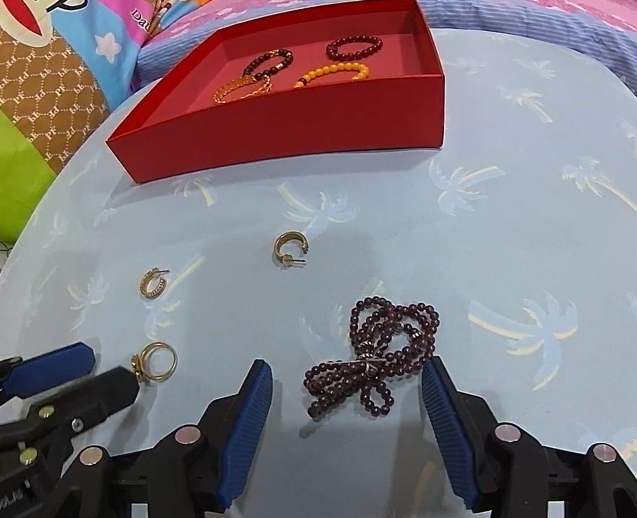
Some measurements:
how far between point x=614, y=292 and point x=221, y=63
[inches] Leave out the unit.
17.5
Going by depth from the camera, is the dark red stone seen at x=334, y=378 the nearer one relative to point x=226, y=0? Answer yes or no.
yes
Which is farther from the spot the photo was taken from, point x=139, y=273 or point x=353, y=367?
point x=139, y=273
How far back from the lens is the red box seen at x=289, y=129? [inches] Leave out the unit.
7.9
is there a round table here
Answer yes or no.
yes
